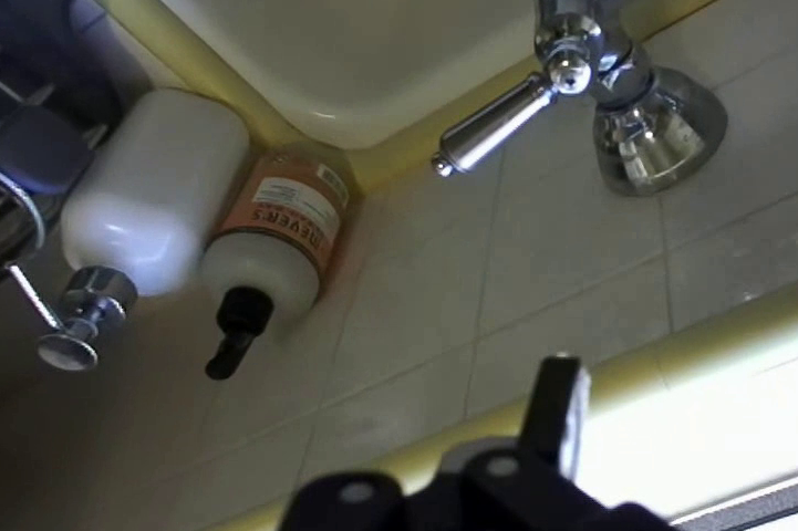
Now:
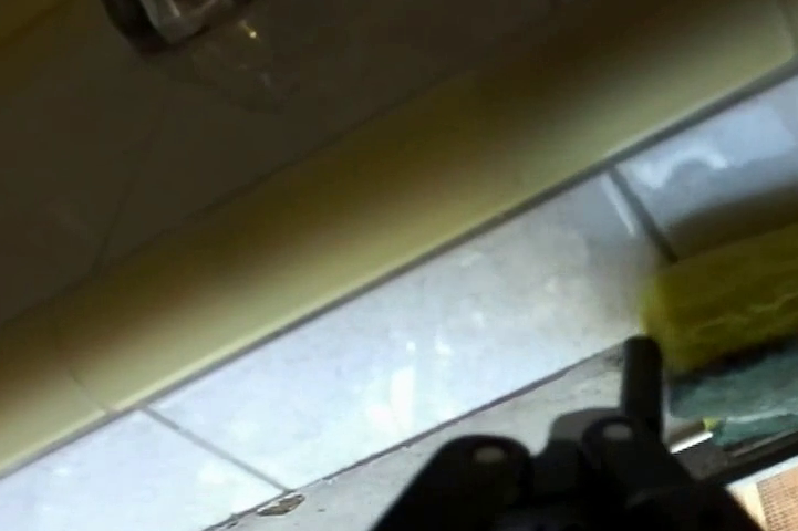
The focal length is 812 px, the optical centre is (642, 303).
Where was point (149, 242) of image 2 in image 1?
[704, 320]
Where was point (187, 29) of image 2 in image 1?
[656, 185]
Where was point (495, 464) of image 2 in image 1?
on the gripper
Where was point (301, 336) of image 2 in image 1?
[781, 370]
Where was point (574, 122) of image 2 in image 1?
out of view
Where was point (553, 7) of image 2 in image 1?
out of view
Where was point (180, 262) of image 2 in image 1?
[727, 332]
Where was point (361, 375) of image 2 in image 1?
out of view
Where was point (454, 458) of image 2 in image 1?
on the gripper
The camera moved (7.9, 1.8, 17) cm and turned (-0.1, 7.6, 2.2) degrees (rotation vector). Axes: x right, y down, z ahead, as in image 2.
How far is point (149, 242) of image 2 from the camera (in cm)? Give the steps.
Match in image 1: (704, 320)
Lens distortion: small
With the camera's turn undone = (704, 320) rotated by (0.1, -7.6, -2.2) degrees = (597, 318)
Parallax in x = 597 - 149 = 448 px
Pixels from centre = 597 - 642 = -45 px
Depth = (focal length * move right - pixels from centre * move ahead) / parallax = (812 * 7.9 - (-45) * 17) / 448 = (6414.8 - (-765)) / 448 = 7179.8 / 448 = 16.0 cm
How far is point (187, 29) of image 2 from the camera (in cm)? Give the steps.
Match in image 1: (656, 185)
Lens distortion: small
With the camera's turn undone = (656, 185) rotated by (0.1, -7.6, -2.2) degrees = (543, 184)
Parallax in x = 543 - 187 = 356 px
Pixels from centre = 543 - 642 = -99 px
Depth = (focal length * move right - pixels from centre * move ahead) / parallax = (812 * 7.9 - (-99) * 17) / 356 = (6414.8 - (-1683)) / 356 = 8097.8 / 356 = 22.7 cm
